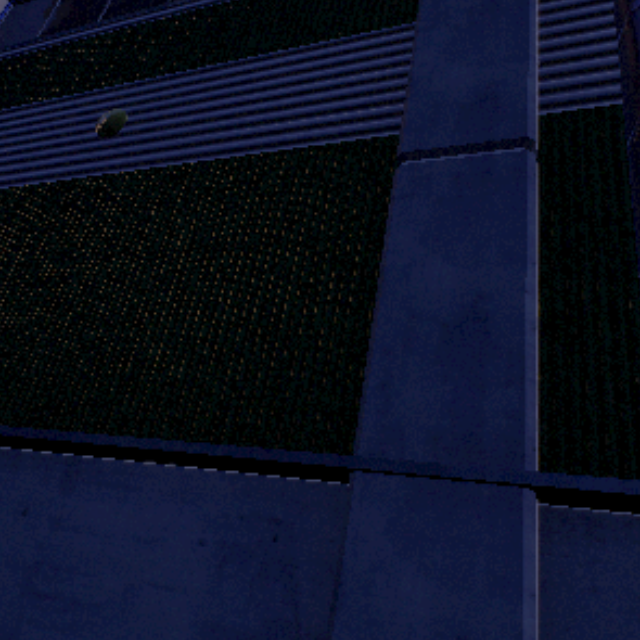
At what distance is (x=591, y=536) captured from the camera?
391cm

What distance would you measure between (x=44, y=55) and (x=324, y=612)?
8114mm

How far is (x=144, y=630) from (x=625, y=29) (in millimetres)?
4490

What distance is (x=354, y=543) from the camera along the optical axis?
400cm

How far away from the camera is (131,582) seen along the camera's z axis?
14.7 ft

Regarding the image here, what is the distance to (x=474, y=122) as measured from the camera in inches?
213

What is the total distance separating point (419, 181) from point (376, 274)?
77 centimetres

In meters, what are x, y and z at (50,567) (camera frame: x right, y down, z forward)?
(-1.87, 1.69, 4.69)

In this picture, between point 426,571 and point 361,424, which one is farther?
point 361,424

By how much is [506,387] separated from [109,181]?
453cm

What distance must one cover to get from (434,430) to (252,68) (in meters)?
4.58

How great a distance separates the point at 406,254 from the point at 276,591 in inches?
91.8

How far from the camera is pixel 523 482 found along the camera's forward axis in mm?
3875

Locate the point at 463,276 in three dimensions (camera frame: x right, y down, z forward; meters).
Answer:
(0.89, -0.30, 4.71)

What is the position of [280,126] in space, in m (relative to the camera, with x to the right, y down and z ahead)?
(-0.39, -1.84, 6.45)

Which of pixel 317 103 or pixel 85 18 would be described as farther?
pixel 85 18

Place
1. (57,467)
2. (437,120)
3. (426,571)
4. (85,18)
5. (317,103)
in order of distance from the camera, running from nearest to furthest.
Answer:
(426,571) < (57,467) < (437,120) < (317,103) < (85,18)

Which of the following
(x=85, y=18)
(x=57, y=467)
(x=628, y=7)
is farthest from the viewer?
(x=85, y=18)

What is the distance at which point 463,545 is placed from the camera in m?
3.84

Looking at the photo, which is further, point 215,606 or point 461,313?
point 461,313

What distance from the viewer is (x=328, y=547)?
167 inches

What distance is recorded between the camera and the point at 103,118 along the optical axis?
743 centimetres

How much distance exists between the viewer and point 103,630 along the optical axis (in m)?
4.36
